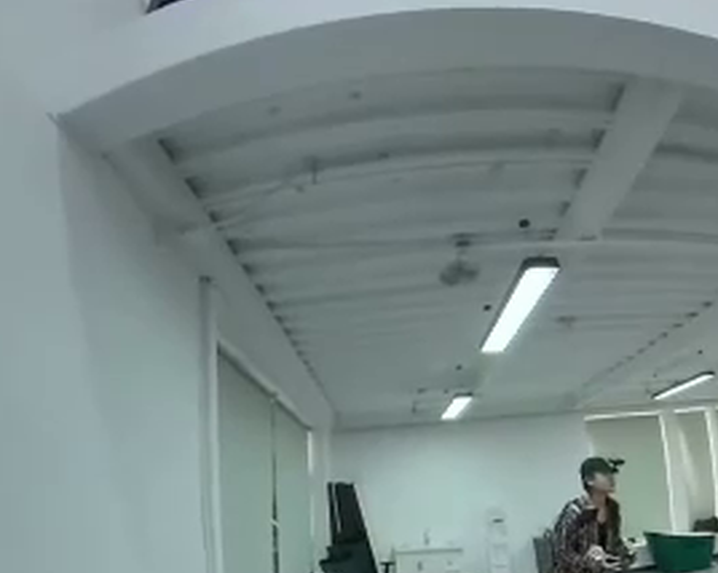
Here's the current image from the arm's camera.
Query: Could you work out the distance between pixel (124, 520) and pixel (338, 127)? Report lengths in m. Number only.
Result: 1.67
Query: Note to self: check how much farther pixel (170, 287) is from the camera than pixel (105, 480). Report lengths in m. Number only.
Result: 0.75
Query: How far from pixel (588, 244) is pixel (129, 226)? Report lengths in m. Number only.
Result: 2.14
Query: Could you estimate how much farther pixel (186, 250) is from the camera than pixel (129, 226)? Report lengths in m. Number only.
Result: 0.46
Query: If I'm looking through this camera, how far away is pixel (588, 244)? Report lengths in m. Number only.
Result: 2.13
